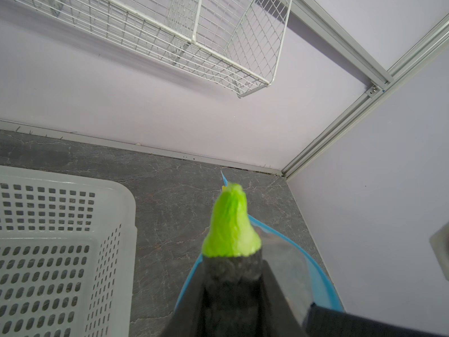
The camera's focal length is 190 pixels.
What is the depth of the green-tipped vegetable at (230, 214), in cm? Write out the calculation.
Physical size ≈ 2.4 cm
Opposite edges: (230, 183), (231, 257)
Apparent size = √((231 - 230)² + (257 - 183)²) = 74 px
Depth = focal length · physical size / apparent size = 190 · 2.4 / 74 = 6.2 cm
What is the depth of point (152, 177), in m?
0.423
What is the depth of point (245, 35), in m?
0.335
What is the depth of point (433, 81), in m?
0.453
